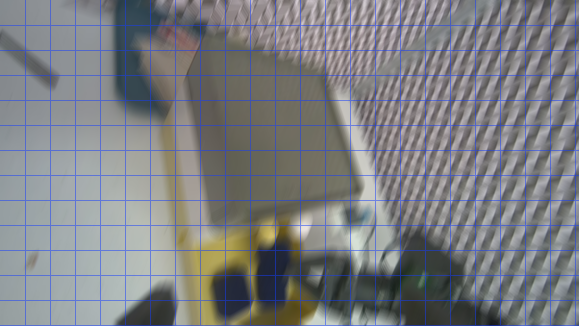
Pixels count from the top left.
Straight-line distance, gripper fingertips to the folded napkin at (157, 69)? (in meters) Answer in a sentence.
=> The distance from the fingertips to the folded napkin at (157, 69) is 0.428 m.
